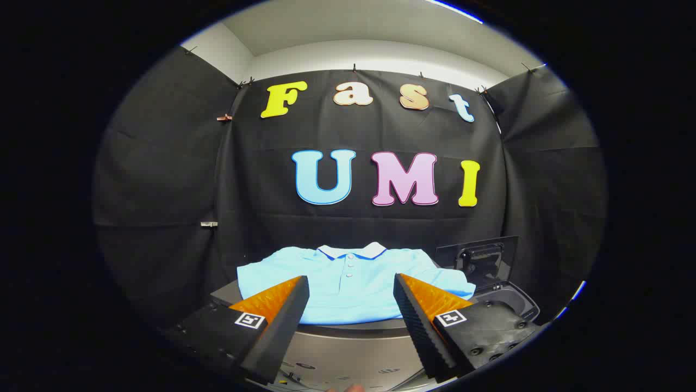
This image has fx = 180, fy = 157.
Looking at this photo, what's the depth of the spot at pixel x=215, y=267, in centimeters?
78.7 centimeters.

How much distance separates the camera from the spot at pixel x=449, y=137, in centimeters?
89.5 centimeters.

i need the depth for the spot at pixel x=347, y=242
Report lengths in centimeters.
88.6 centimeters.

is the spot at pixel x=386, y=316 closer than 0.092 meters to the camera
No.

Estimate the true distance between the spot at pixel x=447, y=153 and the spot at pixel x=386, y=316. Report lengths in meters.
1.006 meters.

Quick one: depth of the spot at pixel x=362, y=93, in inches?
35.3 inches.

